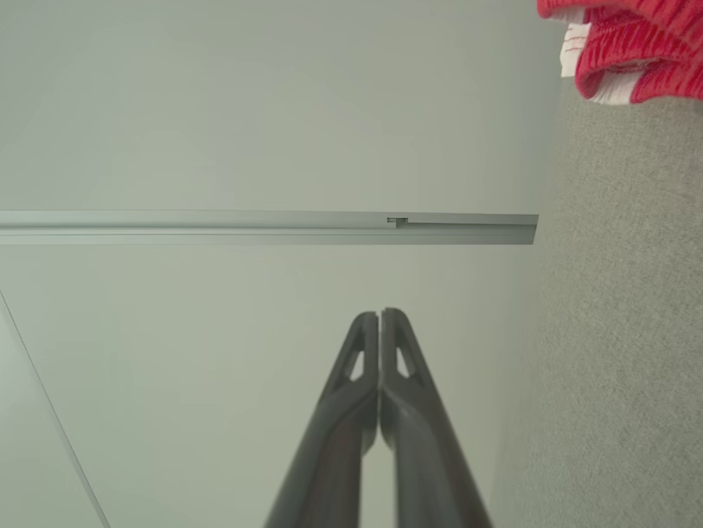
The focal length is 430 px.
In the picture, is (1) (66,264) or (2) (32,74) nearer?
(2) (32,74)

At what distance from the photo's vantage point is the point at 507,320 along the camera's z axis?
0.800 meters

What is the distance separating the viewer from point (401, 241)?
758 mm

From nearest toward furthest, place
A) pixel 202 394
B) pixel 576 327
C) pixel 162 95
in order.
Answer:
pixel 576 327, pixel 162 95, pixel 202 394

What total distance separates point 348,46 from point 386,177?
0.196 m

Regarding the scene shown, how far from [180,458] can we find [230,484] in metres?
0.138

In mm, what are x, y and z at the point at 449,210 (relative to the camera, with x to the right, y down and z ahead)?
(163, -90, 716)

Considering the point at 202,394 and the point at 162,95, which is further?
the point at 202,394

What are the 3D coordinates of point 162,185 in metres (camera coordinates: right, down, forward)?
(-0.315, -0.130, 0.733)

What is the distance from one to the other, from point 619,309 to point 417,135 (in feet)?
1.612

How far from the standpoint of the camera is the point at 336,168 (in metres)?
0.701

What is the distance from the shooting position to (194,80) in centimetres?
66.1

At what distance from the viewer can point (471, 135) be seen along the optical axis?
0.663 metres

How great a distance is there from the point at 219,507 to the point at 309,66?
41.43 inches

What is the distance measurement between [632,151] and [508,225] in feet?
1.693

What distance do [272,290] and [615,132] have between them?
65.1 centimetres

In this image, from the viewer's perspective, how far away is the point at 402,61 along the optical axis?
0.628 metres

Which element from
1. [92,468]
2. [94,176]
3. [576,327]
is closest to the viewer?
[576,327]

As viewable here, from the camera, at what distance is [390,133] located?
2.203 feet

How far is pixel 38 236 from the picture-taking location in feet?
2.596

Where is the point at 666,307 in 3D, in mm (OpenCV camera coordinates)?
(150, 21, 195)

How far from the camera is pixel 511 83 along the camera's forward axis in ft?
2.056

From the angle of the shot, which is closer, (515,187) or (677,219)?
(677,219)
